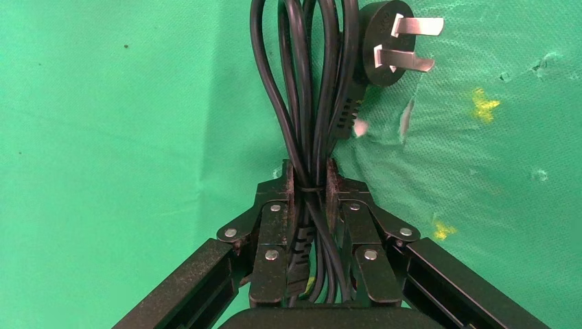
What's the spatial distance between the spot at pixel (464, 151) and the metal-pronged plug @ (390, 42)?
6.1 cm
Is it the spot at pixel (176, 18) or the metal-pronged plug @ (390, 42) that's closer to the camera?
the metal-pronged plug @ (390, 42)
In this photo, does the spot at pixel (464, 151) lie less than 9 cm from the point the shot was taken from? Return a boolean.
false
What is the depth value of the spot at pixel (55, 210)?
24.5 cm
